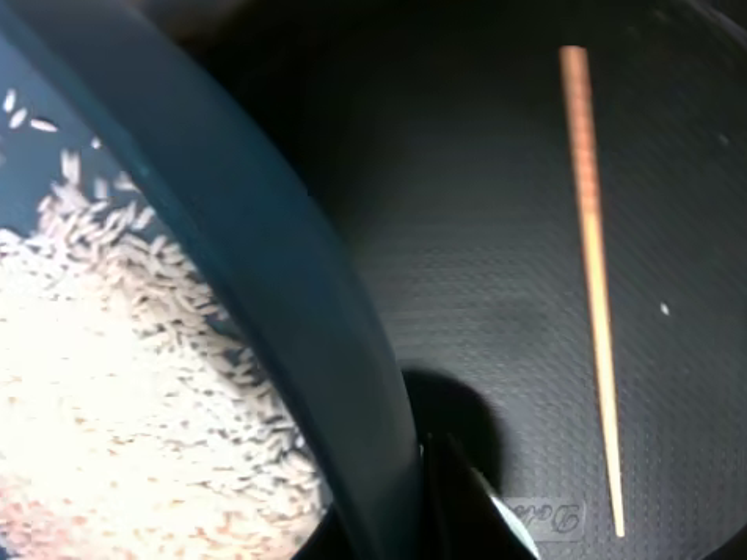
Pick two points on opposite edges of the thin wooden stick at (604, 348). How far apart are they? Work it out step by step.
Real span ~ 23.8 cm
Endpoints: (573, 48), (624, 530)
Apparent span = sqrt((624 - 573)**2 + (530 - 48)**2) = 485 px
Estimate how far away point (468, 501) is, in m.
0.067
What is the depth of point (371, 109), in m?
0.224
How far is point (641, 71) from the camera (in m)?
0.221
